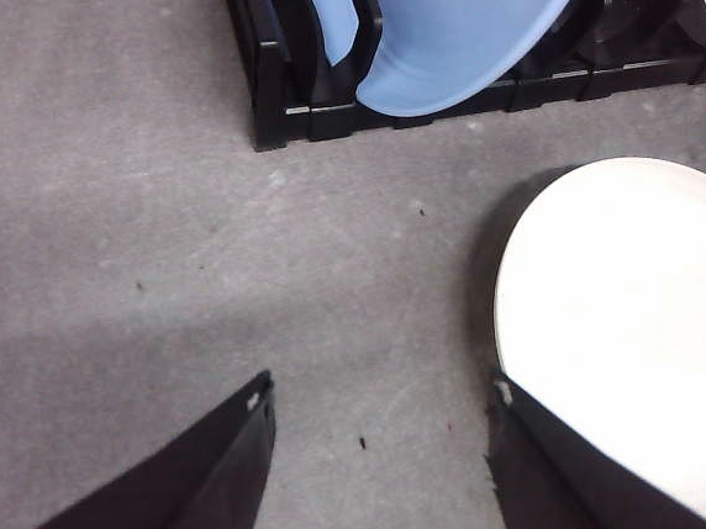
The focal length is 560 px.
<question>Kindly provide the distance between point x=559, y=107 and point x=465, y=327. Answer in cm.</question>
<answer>16.4</answer>
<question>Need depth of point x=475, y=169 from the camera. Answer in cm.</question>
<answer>32.5</answer>
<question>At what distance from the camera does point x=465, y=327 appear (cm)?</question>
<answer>29.0</answer>
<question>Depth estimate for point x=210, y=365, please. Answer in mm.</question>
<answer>261</answer>
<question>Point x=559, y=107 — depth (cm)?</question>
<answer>35.2</answer>
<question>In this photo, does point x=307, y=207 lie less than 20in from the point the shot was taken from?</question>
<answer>Yep.</answer>
